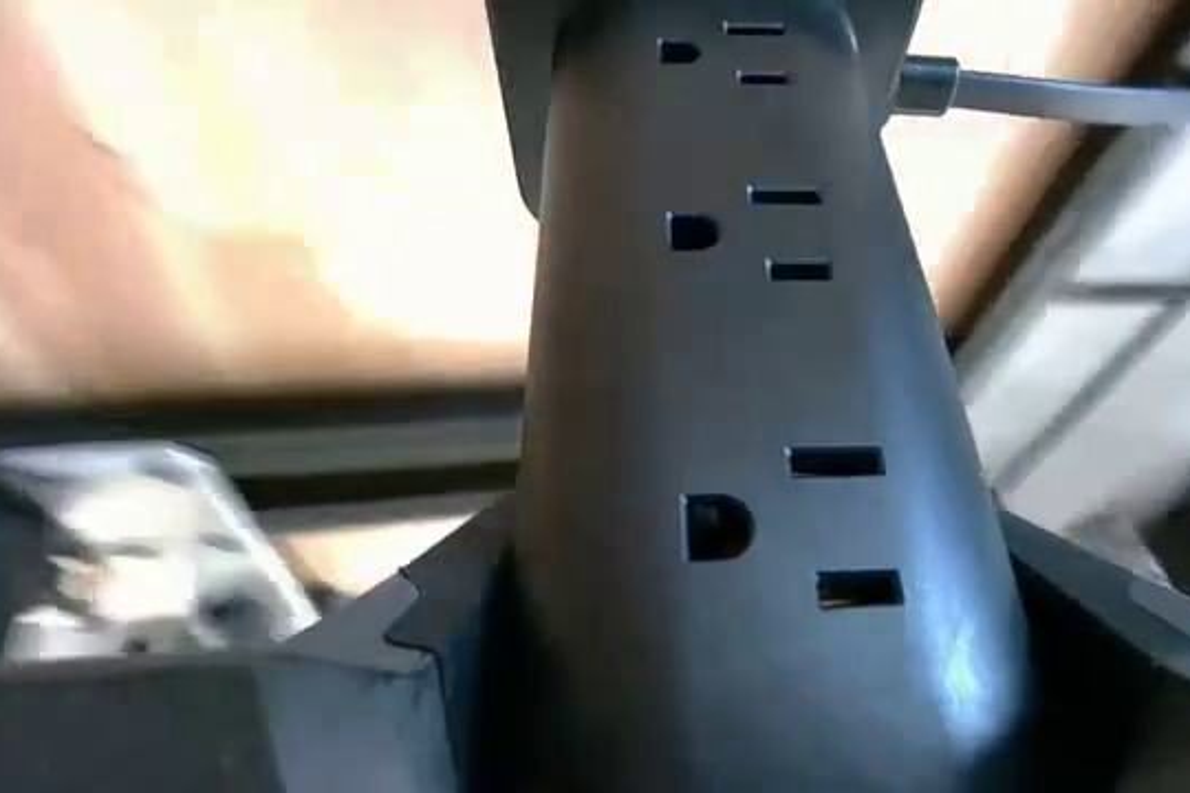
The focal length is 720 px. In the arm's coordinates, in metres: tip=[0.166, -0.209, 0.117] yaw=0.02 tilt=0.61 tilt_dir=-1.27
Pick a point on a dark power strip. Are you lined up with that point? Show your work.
Dark power strip: pixel (745, 263)
Where the gripper would land if it went straight down: (638, 68)
Offset right in the image: about -0.001 m
Offset up in the image: about 0.040 m, ignoring height (the point only appears below the landing spot because of the viewpoint)
Image right, in the arm's axes = (cos(yaw), sin(yaw)) = (cos(0.02), sin(0.02)) = (1.000, 0.020)
Image up, in the arm's axes = (-sin(yaw), cos(yaw)) = (-0.020, 1.000)
Move = offset right * image right + offset up * image up = -0.001 * (1.000, 0.020) + 0.040 * (-0.020, 1.000) = (-0.002, 0.040) m
New position = tip + move = (0.166, -0.209) + (-0.002, 0.040) = (0.164, -0.169) m
Distance to move = sqrt((-0.002)^2 + 0.040^2) = 0.040 m
Lined up (within 0.02 m)? 0.040 >= 0.02, so no
